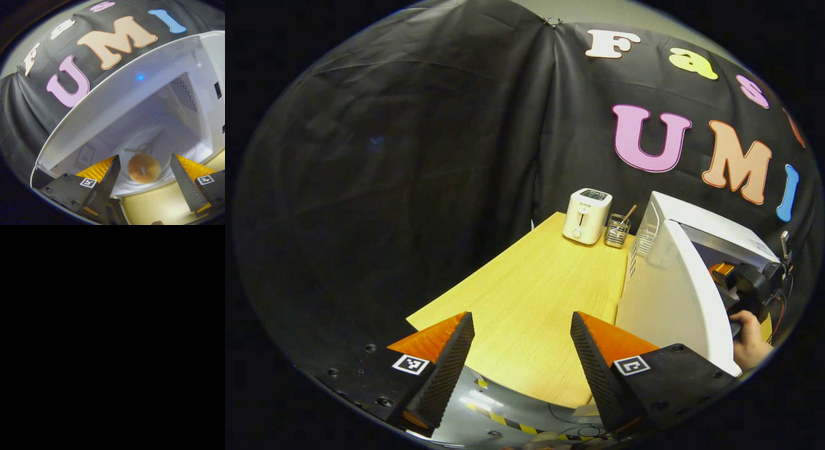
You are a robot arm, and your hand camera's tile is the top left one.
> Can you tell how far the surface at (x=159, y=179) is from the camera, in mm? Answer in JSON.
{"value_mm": 145}
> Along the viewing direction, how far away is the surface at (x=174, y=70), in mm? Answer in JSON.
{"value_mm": 63}
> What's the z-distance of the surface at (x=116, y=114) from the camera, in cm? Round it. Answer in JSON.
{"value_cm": 8}
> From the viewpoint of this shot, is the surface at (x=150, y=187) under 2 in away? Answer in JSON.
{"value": false}
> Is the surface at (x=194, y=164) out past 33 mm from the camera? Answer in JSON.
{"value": true}
